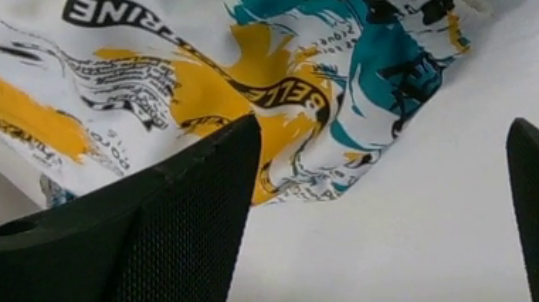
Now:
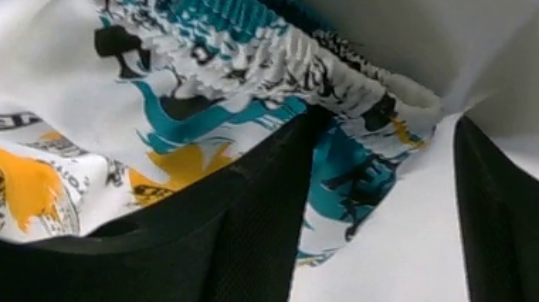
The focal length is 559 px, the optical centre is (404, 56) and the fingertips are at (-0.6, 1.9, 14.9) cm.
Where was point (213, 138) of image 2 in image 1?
[281, 25]
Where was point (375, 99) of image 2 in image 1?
out of view
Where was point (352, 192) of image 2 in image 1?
[402, 84]
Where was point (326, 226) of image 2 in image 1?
[377, 116]
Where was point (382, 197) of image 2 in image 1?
[428, 96]
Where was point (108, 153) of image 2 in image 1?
[186, 31]
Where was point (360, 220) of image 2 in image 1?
[408, 115]
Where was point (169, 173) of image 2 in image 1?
[242, 50]
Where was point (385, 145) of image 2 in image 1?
[436, 43]
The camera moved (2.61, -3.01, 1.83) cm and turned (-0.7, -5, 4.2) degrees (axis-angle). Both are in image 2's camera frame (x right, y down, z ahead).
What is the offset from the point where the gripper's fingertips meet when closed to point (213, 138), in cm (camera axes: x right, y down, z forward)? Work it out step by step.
In image 1: (281, 25)
Lens distortion: small
Without the rotation = (281, 25) rotated by (0.7, 5, -4.2) degrees = (329, 26)
Parallax in x = 329 - 213 = 116 px
Pixels from centre = 329 - 404 = -75 px
Depth = (focal length * move right - pixels from centre * move ahead) / parallax = (559 * 2.61 - (-75) * 1.83) / 116 = (1458.99 - (-137.25)) / 116 = 1596.24 / 116 = 13.8 cm
Right of the camera = (x - centre x) * depth / focal length = (213 - 404) * 13.8 / 559 = -4.7 cm
Down from the camera = (y - centre y) * depth / focal length = (138 - 56) * 13.8 / 559 = 2.0 cm
From the fingertips = (right, down, depth) - fingertips = (-4.7, 2.0, 13.8) - (-0.6, 1.9, 14.9) = (-4.1, 0.1, -1.1) cm
Is that point where the fingertips would close? maybe
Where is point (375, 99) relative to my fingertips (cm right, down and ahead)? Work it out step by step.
In image 1: out of view, so can't triangulate
Depth: about 11.8 cm
Right of the camera = (x - centre x) * depth / focal length = (375 - 404) * 11.8 / 559 = -0.6 cm
Down from the camera = (y - centre y) * depth / focal length = (99 - 56) * 11.8 / 559 = 0.9 cm
From the fingertips = (right, down, depth) - fingertips = (-0.6, 0.9, 11.8) - (-0.6, 1.9, 14.9) = (0.0, -1.0, -3.1) cm
Is that point where the fingertips would close? no
